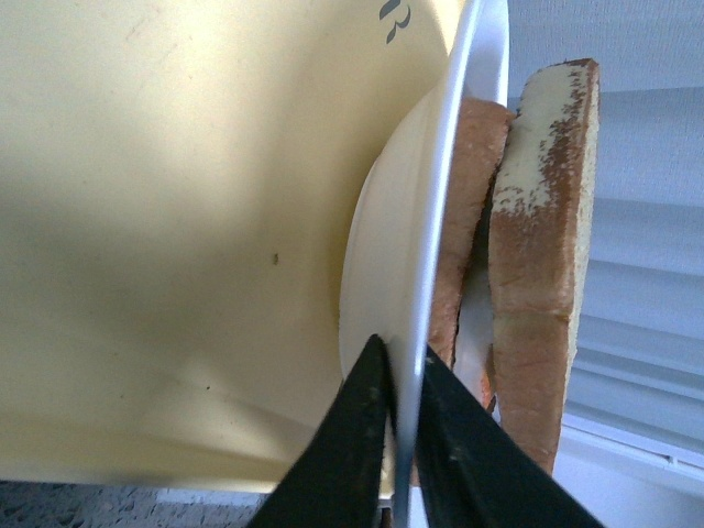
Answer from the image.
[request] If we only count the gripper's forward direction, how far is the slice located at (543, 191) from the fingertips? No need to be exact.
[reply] 2 cm.
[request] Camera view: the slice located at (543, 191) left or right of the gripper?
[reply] Right.
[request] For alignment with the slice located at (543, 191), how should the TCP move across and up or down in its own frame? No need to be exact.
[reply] Right by 3 cm and up by 3 cm.
